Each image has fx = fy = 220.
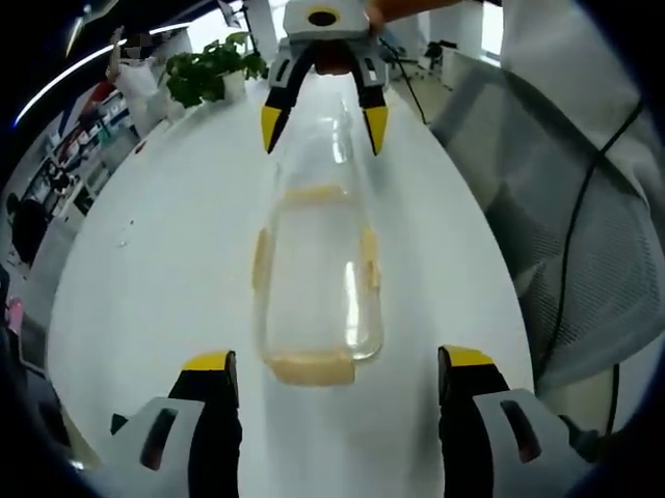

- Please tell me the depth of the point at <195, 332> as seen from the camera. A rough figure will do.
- The depth is 18 cm.
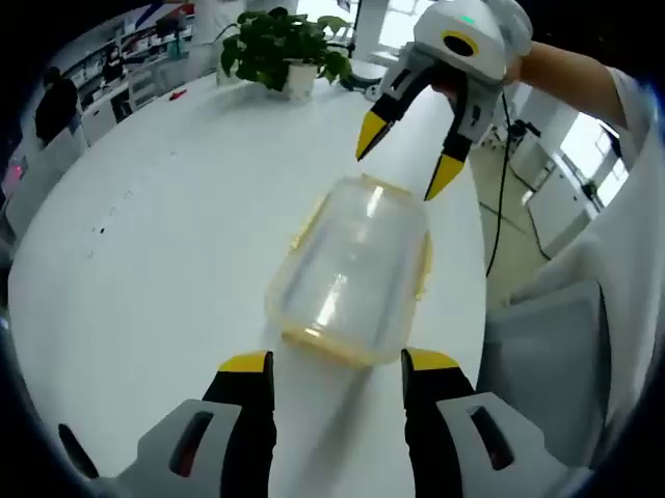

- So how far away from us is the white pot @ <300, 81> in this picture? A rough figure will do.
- Looks like 44 cm.
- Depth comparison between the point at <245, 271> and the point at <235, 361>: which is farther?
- The point at <245, 271> is deeper.
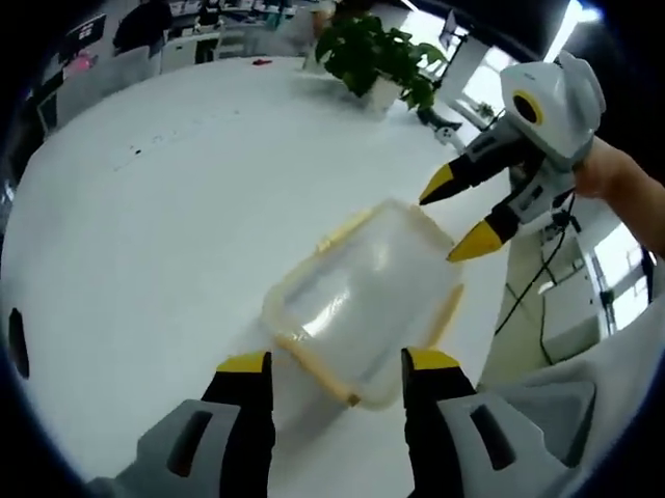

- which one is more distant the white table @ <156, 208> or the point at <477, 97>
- The point at <477, 97> is further.
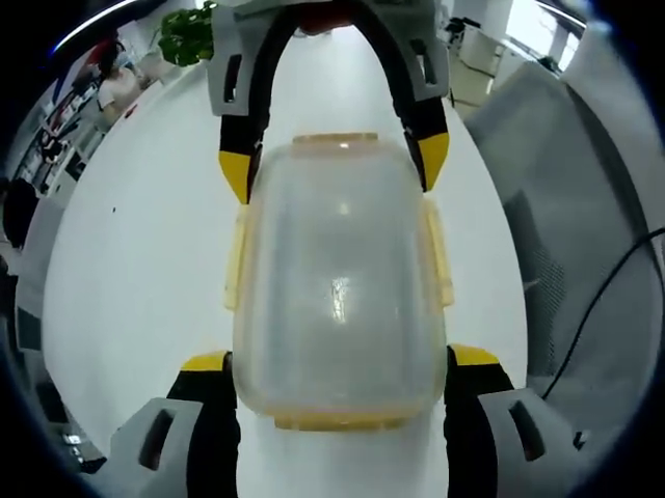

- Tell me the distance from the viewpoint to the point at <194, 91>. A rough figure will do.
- Maybe 37 cm.
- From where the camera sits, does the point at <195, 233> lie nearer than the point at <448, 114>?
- Yes.
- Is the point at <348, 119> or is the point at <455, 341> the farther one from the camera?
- The more distant is the point at <348, 119>.
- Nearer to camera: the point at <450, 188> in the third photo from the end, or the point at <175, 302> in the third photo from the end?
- That's the point at <175, 302> in the third photo from the end.
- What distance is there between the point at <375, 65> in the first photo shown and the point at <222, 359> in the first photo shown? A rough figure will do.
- approx 26 cm
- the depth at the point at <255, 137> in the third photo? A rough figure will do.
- Estimated at 31 cm.
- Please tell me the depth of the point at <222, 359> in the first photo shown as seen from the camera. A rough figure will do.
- 9 cm, roughly.
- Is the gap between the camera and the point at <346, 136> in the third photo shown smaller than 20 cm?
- No.
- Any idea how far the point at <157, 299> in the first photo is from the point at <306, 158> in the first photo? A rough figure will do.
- Around 29 cm, point to point.
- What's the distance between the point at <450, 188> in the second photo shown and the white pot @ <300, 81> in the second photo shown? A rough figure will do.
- Just about 45 cm.
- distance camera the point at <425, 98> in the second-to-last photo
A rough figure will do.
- 45 cm.
